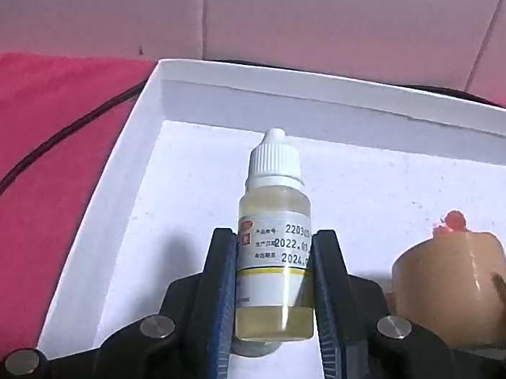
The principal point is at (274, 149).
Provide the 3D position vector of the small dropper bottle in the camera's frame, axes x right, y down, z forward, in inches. (0.1, 0.9, 4.3)
